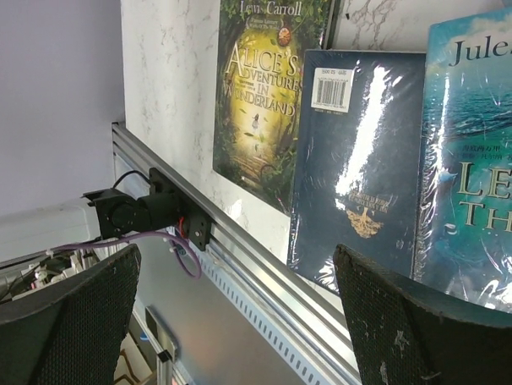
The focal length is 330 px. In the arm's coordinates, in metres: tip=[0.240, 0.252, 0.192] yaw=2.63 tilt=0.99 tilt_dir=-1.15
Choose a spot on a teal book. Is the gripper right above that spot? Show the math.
Teal book: at (464, 239)
Where the gripper would land: (403, 185)
Gap right in the picture ≈ 0.051 m
Gap up in the picture ≈ -0.018 m
Picture right, in the arm's axes = (cos(yaw), sin(yaw)) = (cos(2.63), sin(2.63)) = (-0.872, 0.490)
Picture up, in the arm's axes = (-sin(yaw), cos(yaw)) = (-0.490, -0.872)
Move = gap right * picture right + gap up * picture up = 0.051 * (-0.872, 0.490) + (-0.018) * (-0.490, -0.872) = (-0.036, 0.041) m
Target = tip + move = (0.240, 0.252) + (-0.036, 0.041) = (0.204, 0.293) m
Distance to move = sqrt((-0.036)^2 + 0.041^2) = 0.055 m
Lined up (within 0.02 m)? 0.055 >= 0.02, so no
